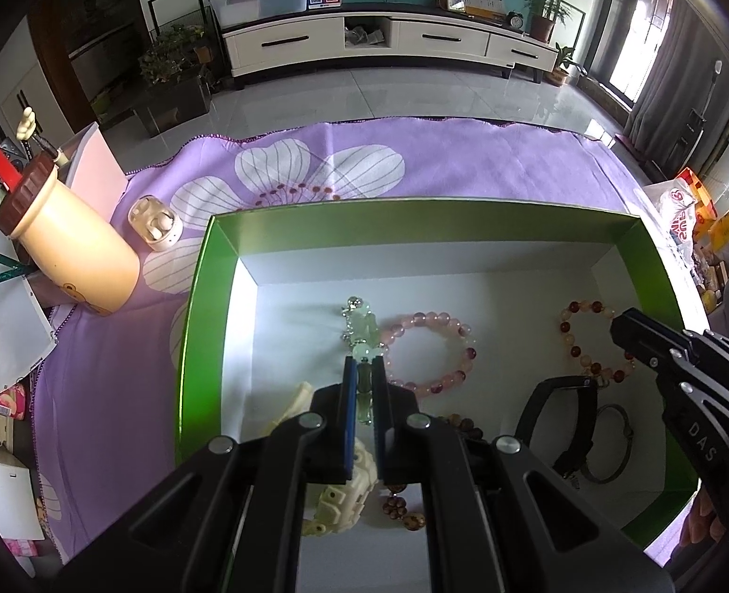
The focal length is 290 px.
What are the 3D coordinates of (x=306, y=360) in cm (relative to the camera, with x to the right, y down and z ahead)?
(-3.4, 3.7, 16.3)

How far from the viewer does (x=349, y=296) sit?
180 millimetres

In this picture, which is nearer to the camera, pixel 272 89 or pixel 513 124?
pixel 513 124

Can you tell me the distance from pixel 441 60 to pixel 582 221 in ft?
5.672

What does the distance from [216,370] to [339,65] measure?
1.666 meters

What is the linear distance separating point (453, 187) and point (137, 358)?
0.943 feet

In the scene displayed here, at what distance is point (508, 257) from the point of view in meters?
0.171

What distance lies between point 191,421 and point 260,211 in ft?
0.311

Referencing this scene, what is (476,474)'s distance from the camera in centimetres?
6.6

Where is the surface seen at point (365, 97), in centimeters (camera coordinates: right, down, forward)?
(0.6, -88.7, 107.8)

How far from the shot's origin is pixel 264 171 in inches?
9.32

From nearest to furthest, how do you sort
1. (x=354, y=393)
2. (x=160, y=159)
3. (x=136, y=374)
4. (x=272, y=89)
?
(x=354, y=393), (x=136, y=374), (x=160, y=159), (x=272, y=89)

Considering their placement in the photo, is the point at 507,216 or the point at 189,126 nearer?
the point at 507,216

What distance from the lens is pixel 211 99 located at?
1.146 m

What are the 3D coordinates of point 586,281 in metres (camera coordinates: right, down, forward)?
(0.182, -0.011, 0.186)

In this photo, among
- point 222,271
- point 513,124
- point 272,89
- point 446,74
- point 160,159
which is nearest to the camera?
point 222,271

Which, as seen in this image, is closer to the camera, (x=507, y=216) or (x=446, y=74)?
(x=507, y=216)

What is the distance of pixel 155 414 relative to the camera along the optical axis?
0.144m

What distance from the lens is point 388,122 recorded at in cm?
27.1

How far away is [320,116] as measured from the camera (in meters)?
1.010

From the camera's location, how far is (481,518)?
4.3 centimetres

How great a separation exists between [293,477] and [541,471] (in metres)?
0.061

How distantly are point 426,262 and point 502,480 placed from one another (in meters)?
0.134
